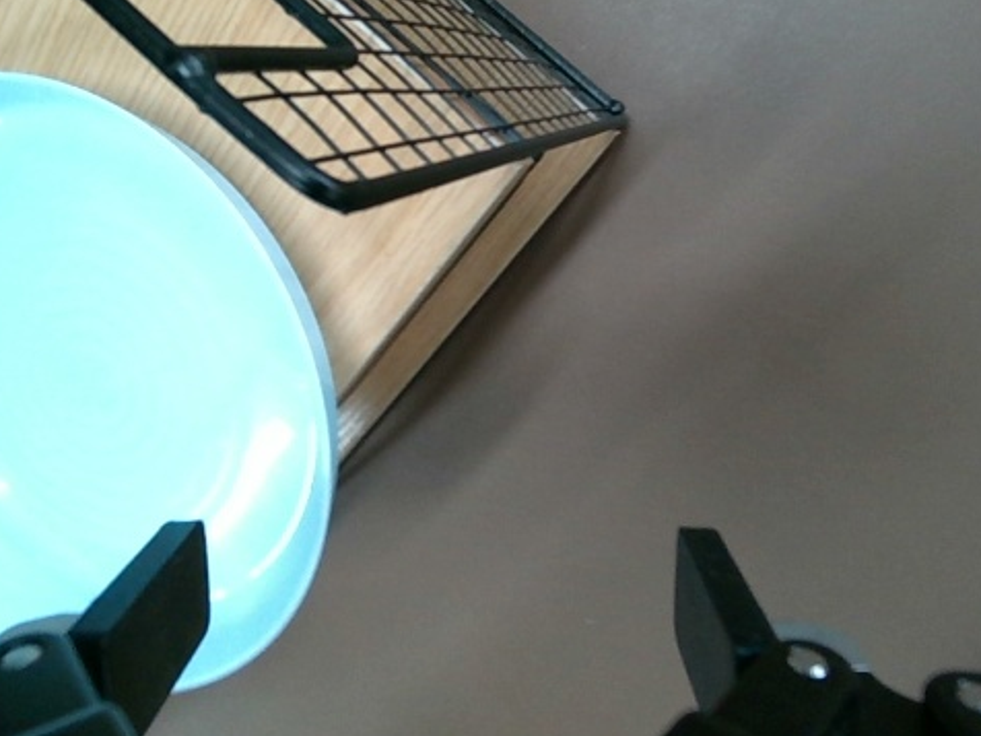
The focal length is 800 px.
Query: How far ahead of the fingertips, along the approach axis, is the plate @ (81, 355)? Roughly is fine.
Result: 77 millimeters
Query: Operator here: in the gripper camera, should I jog up or down to aim at the plate @ (81, 355)?
Result: up
Query: The gripper must shift which way to line up with the plate @ (81, 355), left or right?
Result: left
